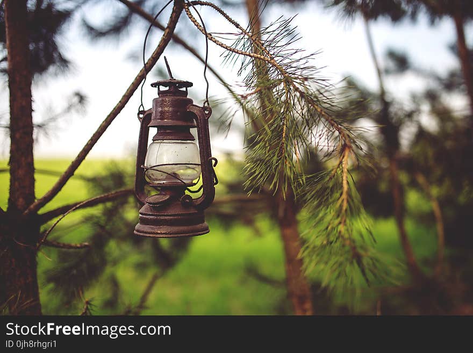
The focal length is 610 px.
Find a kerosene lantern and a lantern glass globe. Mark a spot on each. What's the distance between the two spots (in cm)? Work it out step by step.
Kerosene lantern: at (174, 164), depth ≈ 84.5 cm
Lantern glass globe: at (172, 161), depth ≈ 84.8 cm
Difference in the image plane ≈ 0.4 cm
Depth difference = 84.8 - 84.5 = 0.3 cm
Total distance = √(difference in the image plane² + depth difference²) = √(0.4² + 0.3²) = 0.5 cm
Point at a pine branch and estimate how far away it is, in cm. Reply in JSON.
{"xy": [84, 204], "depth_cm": 94.6}
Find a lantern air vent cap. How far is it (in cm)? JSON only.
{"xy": [172, 84], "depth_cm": 84.2}
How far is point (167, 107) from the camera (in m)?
0.82
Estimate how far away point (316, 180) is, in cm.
84.3
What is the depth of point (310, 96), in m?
0.80
